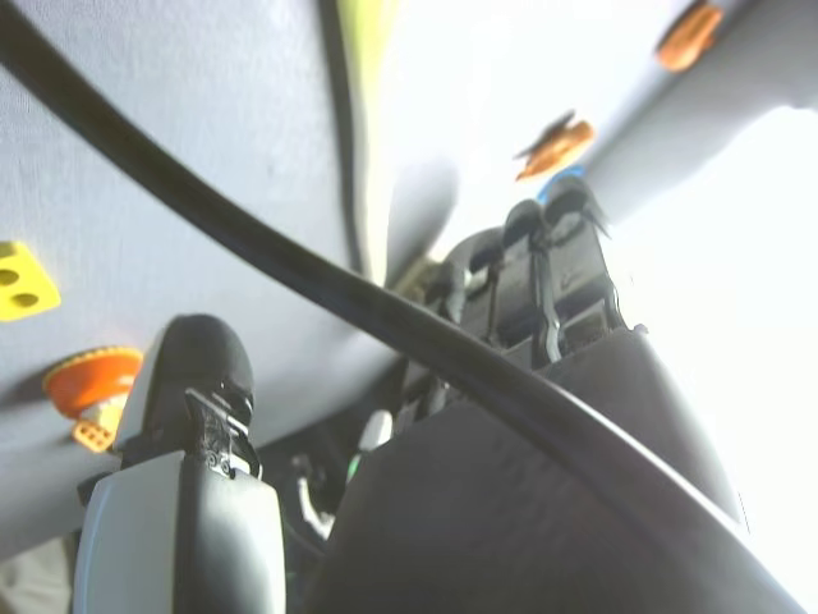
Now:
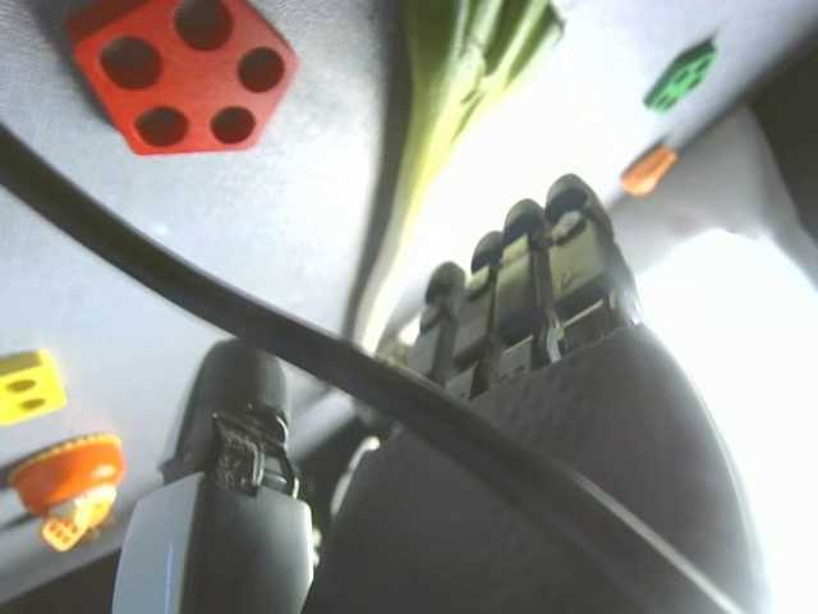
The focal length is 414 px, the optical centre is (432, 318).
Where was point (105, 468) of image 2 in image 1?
[126, 378]
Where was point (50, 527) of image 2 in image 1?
[81, 430]
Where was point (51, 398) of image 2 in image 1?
[43, 295]
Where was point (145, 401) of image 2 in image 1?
[152, 312]
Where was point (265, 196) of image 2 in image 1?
[188, 52]
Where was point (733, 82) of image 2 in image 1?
out of view
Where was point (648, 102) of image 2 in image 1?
out of view
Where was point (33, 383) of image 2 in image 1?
[15, 275]
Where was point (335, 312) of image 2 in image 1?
[331, 221]
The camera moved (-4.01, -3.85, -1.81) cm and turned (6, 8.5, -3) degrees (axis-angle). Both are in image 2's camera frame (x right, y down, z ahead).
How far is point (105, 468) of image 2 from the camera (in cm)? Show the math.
Same point in image 1: (126, 378)
Lens distortion: small
With the camera's turn undone = (126, 378) rotated by (-6, -8.5, 3) degrees = (6, 414)
Disparity in x = 6 − 105 = -99 px
Pixels from centre = 6 − 432 = -426 px
Depth = (focal length × move right − pixels from centre × move ahead) ÷ disparity = (414 × (-4.01) − (-426) × (-1.81)) ÷ (-99) = (-1660.14 − 771.06) ÷ (-99) = -2431.2 ÷ (-99) = 24.6 cm
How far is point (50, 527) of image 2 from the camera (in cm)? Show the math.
Same point in image 1: (81, 430)
Lens distortion: too large to triangulate
Depth by eye ≈ 23.4 cm
